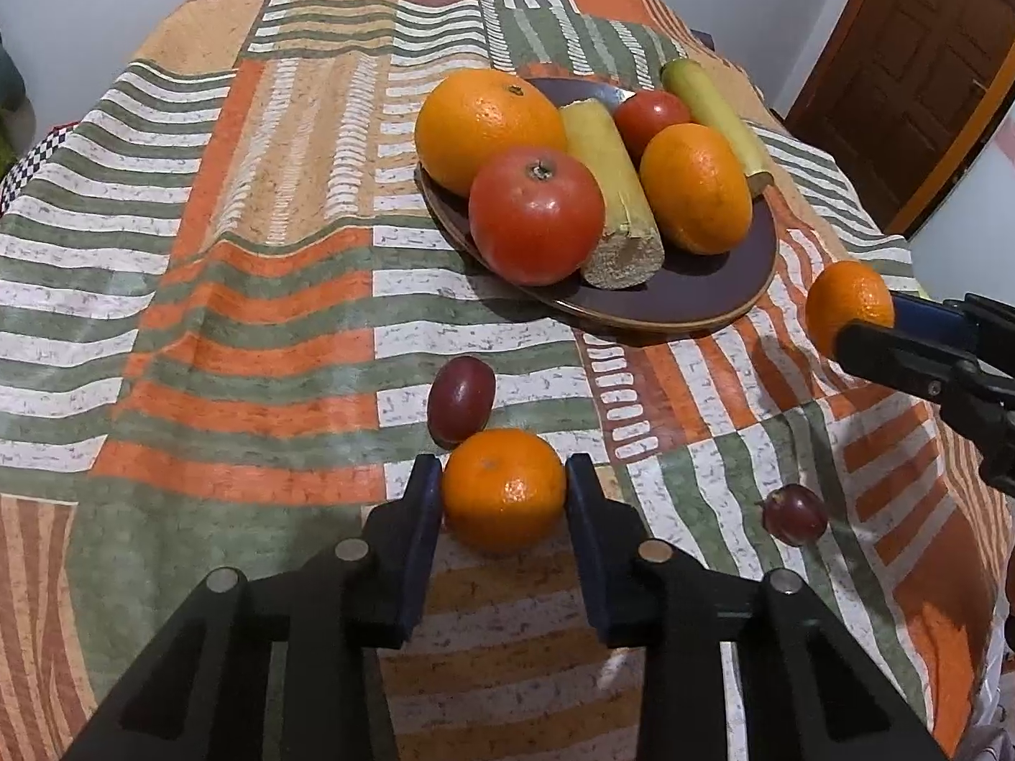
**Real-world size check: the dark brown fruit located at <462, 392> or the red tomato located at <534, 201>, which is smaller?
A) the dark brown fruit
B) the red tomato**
A

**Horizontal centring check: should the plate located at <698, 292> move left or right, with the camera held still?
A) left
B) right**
A

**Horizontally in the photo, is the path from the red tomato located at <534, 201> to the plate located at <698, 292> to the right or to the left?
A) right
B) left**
A

